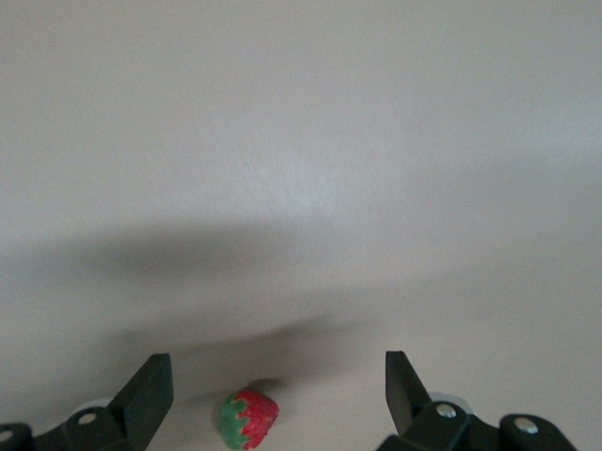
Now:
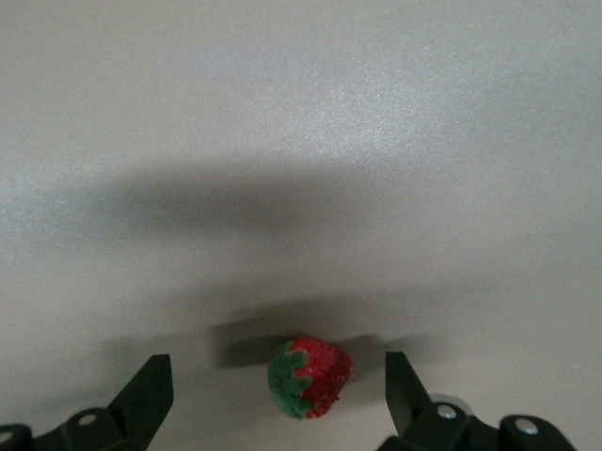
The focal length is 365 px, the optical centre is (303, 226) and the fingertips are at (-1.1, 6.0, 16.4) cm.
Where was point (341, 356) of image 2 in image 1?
[270, 404]
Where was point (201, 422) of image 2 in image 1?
out of view
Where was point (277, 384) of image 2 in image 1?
[224, 425]
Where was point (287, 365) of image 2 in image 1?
[232, 409]
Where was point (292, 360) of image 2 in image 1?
[236, 406]
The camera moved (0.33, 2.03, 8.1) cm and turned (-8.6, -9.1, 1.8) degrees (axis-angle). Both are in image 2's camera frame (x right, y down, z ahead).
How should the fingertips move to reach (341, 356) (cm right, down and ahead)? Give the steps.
In image 1: (270, 404)
Lens distortion: small, but the shift is too small to rely on once the turn is undone
Estimated depth ≈ 15.3 cm
Right of the camera = (x - centre x) · depth / focal length = (341 - 303) · 15.3 / 365 = 1.6 cm
Down from the camera = (y - centre y) · depth / focal length = (356 - 226) · 15.3 / 365 = 5.4 cm
Offset = (right, down, depth) - fingertips = (1.6, 5.4, 15.3) - (-1.1, 6.0, 16.4) = (2.7, -0.6, -1.1) cm
If I closed now, would that point be between the fingertips? maybe
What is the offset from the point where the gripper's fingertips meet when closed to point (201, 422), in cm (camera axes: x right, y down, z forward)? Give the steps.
In image 1: out of view, so can't triangulate
Estimated depth ≈ 16.9 cm
Right of the camera = (x - centre x) · depth / focal length = (201 - 303) · 16.9 / 365 = -4.7 cm
Down from the camera = (y - centre y) · depth / focal length = (422 - 226) · 16.9 / 365 = 9.1 cm
Offset = (right, down, depth) - fingertips = (-4.7, 9.1, 16.9) - (-1.1, 6.0, 16.4) = (-3.6, 3.1, 0.5) cm
If I closed now, would that point be between the fingertips? no
